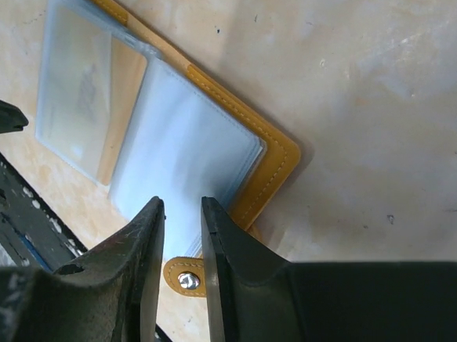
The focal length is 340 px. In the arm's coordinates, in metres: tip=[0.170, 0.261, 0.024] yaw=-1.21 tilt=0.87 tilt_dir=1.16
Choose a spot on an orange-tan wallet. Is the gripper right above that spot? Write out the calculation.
Orange-tan wallet: pixel (274, 167)
Spot straight below the gripper: (195, 197)
Error right in the image: about 0.036 m
Error up in the image: about 0.023 m
Image right, in the arm's axes = (cos(yaw), sin(yaw)) = (cos(-1.21), sin(-1.21)) = (0.353, -0.936)
Image up, in the arm's axes = (-sin(yaw), cos(yaw)) = (0.936, 0.353)
Move = error right * image right + error up * image up = 0.036 * (0.353, -0.936) + 0.023 * (0.936, 0.353) = (0.034, -0.026) m
Goal = tip + move = (0.170, 0.261) + (0.034, -0.026) = (0.204, 0.235) m
Distance to move = sqrt(0.034^2 + (-0.026)^2) = 0.043 m
Lined up (within 0.02 m)? 0.043 >= 0.02, so no
